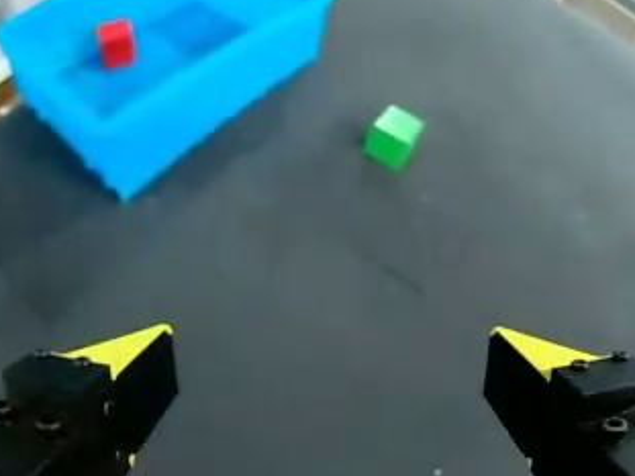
Operator: Judging by the image, how wide do you think the green cube at (397, 133) is in inches?
Robot: around 1.4 in
Operator: How far away from the viewer does the green cube at (397, 133) sit in inches?
Robot: around 11.9 in
Operator: What distance is the blue plastic box from the camera at in inches?
Robot: around 15.6 in
